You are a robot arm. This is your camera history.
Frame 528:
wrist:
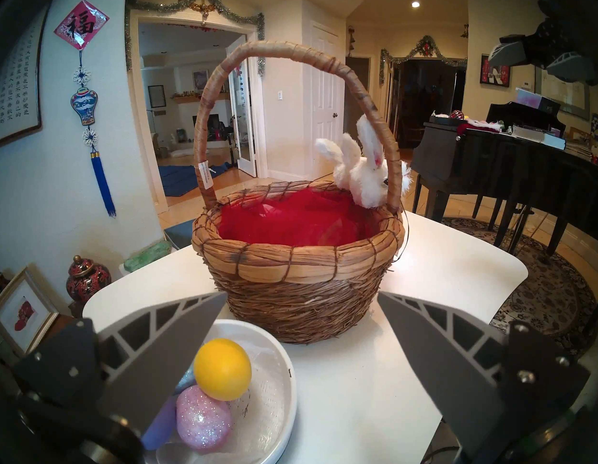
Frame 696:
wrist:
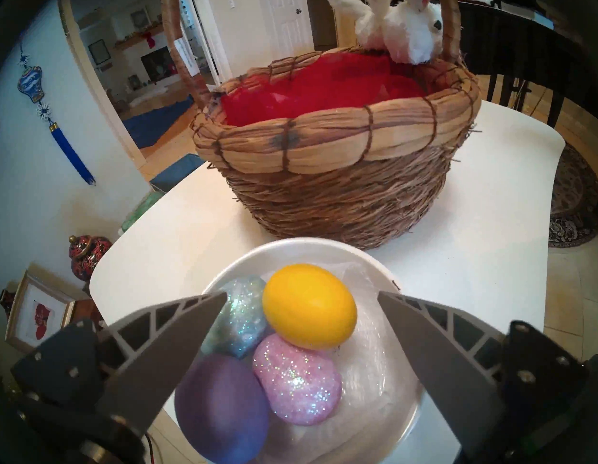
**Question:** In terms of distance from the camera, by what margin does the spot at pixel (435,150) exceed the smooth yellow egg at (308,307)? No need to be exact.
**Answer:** 0.03m.

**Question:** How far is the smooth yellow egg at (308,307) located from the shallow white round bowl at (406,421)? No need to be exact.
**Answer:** 0.07m.

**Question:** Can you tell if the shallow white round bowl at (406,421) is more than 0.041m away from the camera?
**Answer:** Yes.

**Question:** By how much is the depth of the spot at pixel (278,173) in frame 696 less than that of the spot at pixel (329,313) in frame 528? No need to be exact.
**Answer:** 0.09m.

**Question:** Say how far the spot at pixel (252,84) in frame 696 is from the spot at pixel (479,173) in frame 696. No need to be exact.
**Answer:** 0.27m.

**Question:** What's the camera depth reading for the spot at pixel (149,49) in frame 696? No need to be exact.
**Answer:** 3.79m.

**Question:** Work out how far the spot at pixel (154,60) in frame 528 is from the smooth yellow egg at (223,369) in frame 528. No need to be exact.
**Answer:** 5.26m.

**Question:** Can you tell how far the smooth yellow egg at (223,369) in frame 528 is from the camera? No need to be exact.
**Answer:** 0.15m.

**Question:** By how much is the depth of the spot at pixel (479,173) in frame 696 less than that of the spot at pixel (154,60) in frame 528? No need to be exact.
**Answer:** 3.27m.

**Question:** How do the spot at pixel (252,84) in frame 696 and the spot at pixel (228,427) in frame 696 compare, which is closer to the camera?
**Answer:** The spot at pixel (228,427) in frame 696.

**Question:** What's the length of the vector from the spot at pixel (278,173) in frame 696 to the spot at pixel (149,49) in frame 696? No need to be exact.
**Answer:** 5.89m.

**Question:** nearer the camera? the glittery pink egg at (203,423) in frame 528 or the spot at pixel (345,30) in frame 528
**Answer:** The glittery pink egg at (203,423) in frame 528.

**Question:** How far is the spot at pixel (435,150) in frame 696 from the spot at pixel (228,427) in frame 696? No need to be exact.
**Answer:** 0.17m.

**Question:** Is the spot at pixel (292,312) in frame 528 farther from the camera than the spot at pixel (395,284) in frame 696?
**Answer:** Yes.

